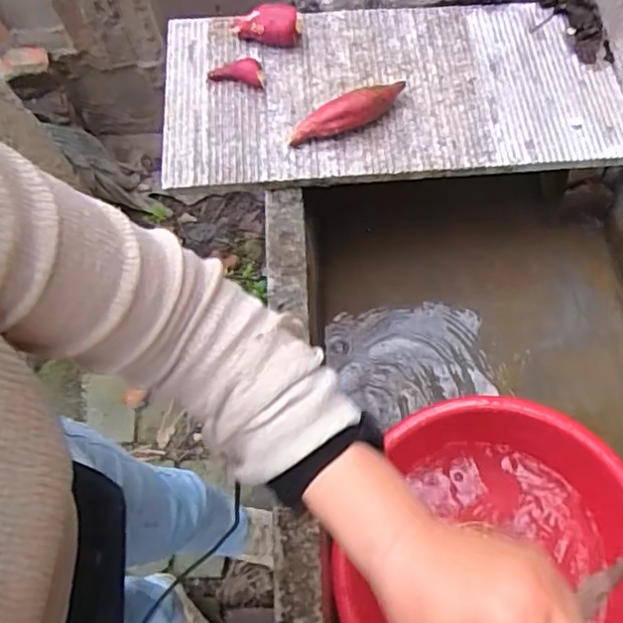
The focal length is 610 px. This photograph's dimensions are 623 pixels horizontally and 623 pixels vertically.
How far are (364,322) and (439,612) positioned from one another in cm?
61.4

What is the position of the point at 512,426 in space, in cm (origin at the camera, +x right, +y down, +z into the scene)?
(24.2, 13.8, 71.8)

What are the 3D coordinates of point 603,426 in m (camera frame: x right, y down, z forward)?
(0.391, 0.153, 0.790)

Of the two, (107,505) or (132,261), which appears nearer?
(132,261)

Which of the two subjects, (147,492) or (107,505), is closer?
(107,505)

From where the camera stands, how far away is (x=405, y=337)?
2.854 ft

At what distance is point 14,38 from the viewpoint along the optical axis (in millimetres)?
1383

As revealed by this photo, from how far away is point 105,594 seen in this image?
51.0cm

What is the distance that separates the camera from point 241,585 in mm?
1230

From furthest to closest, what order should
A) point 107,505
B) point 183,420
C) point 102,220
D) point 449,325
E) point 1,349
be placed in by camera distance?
point 183,420, point 449,325, point 107,505, point 102,220, point 1,349

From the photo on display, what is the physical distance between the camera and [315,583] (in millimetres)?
572

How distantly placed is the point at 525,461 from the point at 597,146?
410 millimetres

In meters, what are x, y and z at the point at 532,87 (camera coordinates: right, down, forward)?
(0.293, -0.297, 0.779)

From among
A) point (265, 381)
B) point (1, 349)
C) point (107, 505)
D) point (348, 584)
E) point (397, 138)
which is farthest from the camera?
point (397, 138)

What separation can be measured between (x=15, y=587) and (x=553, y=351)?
28.80 inches

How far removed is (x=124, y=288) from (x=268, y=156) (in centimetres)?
45.1

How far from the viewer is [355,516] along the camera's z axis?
34.5 centimetres

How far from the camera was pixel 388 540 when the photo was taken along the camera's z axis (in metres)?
0.335

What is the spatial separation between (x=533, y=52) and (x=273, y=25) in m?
0.352

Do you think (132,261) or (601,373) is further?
(601,373)

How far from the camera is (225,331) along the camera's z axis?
36.8 centimetres

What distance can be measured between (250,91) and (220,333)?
516 mm

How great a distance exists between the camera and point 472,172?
2.417ft
